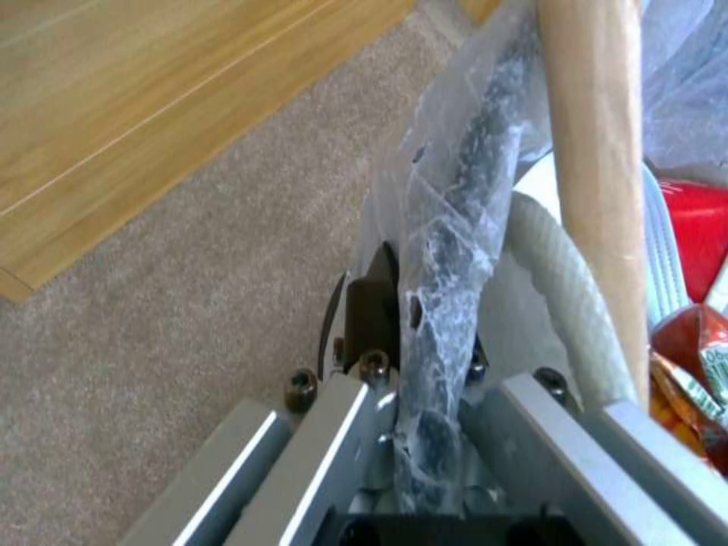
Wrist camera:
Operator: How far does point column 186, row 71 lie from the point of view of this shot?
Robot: 37.2 centimetres
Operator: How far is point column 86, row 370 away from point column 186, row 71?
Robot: 23.8 centimetres
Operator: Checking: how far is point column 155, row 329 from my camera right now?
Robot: 37.1 centimetres
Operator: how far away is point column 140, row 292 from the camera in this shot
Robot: 37.8 centimetres
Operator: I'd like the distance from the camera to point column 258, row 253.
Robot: 41.6 centimetres
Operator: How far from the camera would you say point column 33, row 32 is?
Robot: 34.7 centimetres
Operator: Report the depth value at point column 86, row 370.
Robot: 34.8 centimetres
